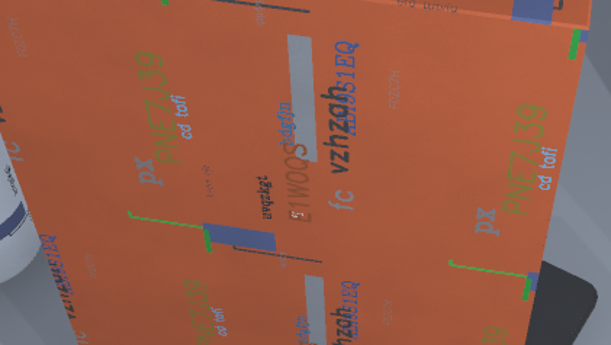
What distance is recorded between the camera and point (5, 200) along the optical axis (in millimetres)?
581

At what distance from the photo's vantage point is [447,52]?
32.9 cm

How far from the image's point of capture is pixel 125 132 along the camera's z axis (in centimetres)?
39.1

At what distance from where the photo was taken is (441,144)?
14.11 inches

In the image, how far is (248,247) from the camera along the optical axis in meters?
0.425

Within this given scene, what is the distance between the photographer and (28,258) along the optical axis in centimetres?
61.8
